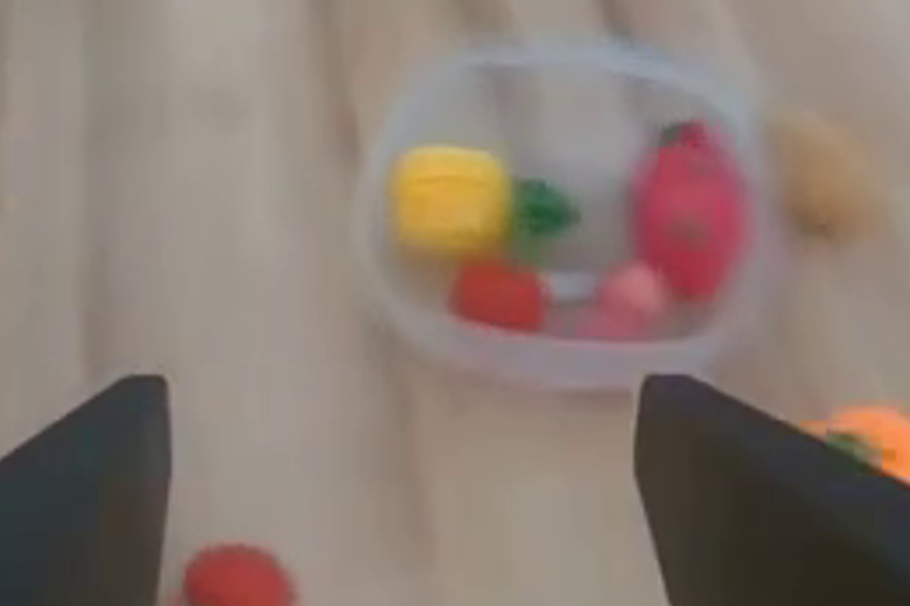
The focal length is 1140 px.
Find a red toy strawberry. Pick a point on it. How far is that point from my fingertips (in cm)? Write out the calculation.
Where the fingertips would meet: at (422, 410), depth ≈ 10.9 cm
Red toy strawberry: at (691, 204), depth ≈ 46.9 cm
Forward = object depth - fingertip depth = 46.9 - 10.9 = 36.0 cm
Right of the fingertips ≈ 14.6 cm
Down from the fingertips ≈ -2.3 cm
Distance = sqrt(forward^2 + right^2 + down^2) = sqrt(36.0^2 + 14.6^2 + (-2.3)^2) = 38.9 cm
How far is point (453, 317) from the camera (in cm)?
49.5
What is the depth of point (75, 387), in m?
0.503
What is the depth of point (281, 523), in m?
0.457
